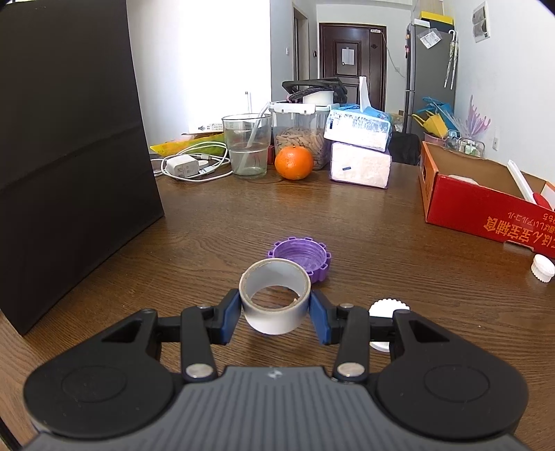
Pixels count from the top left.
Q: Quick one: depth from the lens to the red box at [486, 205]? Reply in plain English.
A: The depth of the red box at [486, 205] is 24.8 cm.
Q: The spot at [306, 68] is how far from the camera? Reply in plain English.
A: Relative to the camera, the spot at [306, 68] sits at a depth of 336.5 cm.
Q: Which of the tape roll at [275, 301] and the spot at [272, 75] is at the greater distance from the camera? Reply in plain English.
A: Between the spot at [272, 75] and the tape roll at [275, 301], the one that lies farther from the camera is the spot at [272, 75].
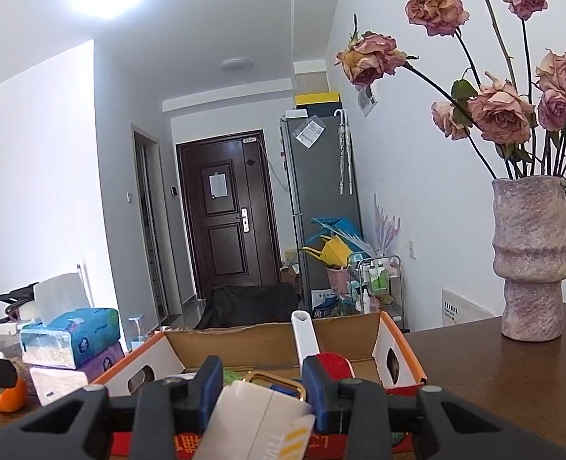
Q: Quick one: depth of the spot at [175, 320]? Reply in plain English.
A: The depth of the spot at [175, 320] is 363.0 cm.
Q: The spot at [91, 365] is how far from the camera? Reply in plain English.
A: Relative to the camera, the spot at [91, 365] sits at a depth of 42.4 cm.
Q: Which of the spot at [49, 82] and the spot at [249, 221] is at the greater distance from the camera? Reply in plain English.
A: Between the spot at [249, 221] and the spot at [49, 82], the one that lies farther from the camera is the spot at [249, 221].
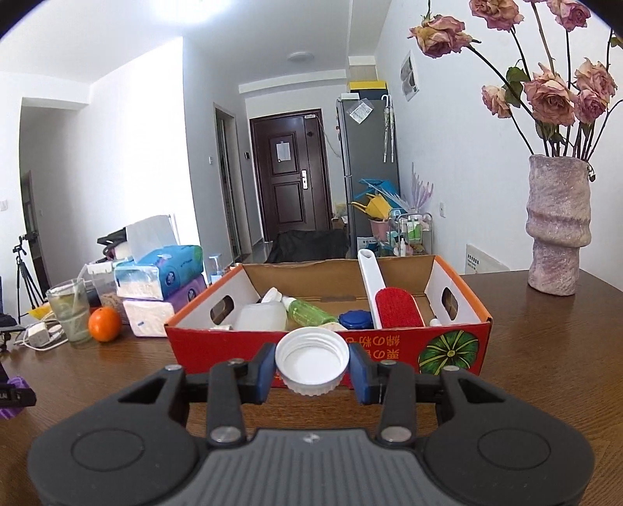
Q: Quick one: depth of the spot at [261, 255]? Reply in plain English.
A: The depth of the spot at [261, 255] is 384.3 cm.
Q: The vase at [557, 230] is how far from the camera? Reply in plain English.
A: Relative to the camera, the vase at [557, 230] sits at a depth of 34.0 cm.
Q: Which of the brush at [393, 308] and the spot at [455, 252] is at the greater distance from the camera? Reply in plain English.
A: Between the spot at [455, 252] and the brush at [393, 308], the one that lies farther from the camera is the spot at [455, 252].
